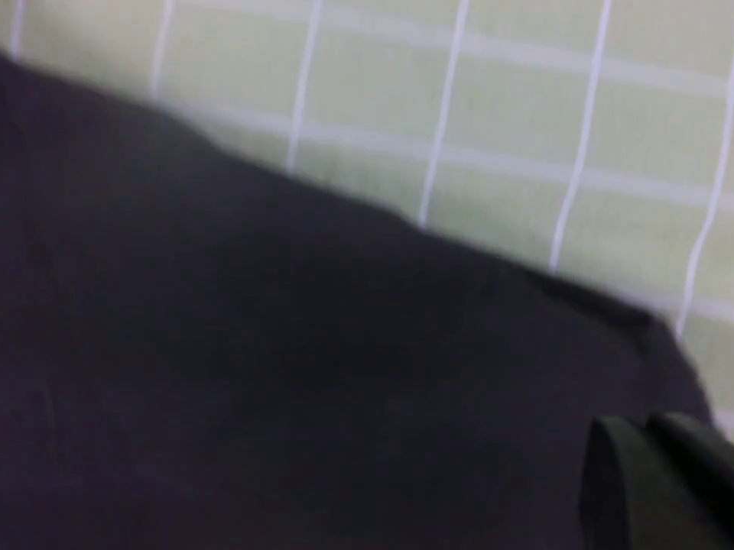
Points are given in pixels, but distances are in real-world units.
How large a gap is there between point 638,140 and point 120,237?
0.17m

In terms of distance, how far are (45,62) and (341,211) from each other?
0.10 meters

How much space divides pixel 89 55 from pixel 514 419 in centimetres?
18.0

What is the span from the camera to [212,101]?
0.23 m

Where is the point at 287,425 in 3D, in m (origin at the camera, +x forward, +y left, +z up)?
(0.226, 0.026, -0.049)

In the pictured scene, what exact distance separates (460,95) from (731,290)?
0.375 ft

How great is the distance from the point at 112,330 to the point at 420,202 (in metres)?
0.11

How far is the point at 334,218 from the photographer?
22.7 cm

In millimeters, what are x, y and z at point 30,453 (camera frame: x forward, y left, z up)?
(223, 106, -56)

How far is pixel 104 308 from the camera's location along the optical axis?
223 millimetres

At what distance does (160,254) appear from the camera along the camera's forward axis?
8.79 inches

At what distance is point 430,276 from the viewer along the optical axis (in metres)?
0.23

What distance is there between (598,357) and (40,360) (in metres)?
0.18

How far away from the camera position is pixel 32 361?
0.728ft

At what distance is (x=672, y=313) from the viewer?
0.23 m

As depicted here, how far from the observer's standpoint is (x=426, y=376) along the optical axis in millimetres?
228

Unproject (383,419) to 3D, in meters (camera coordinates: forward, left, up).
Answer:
(0.227, -0.005, -0.048)

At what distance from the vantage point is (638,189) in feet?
0.76
